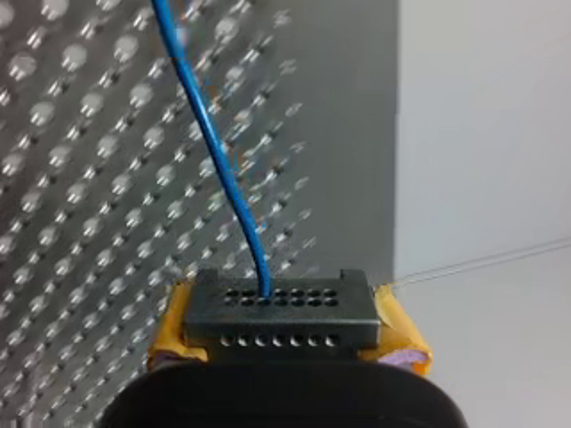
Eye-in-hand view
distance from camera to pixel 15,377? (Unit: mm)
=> 299
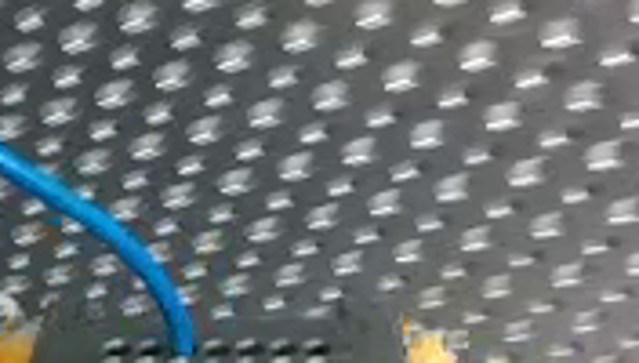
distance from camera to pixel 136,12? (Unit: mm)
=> 289
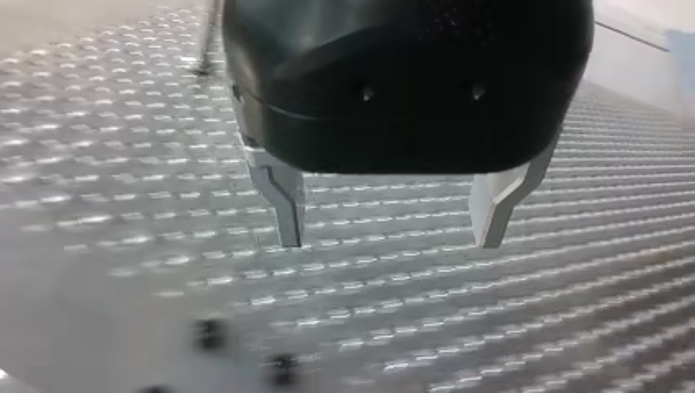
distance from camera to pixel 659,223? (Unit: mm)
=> 395
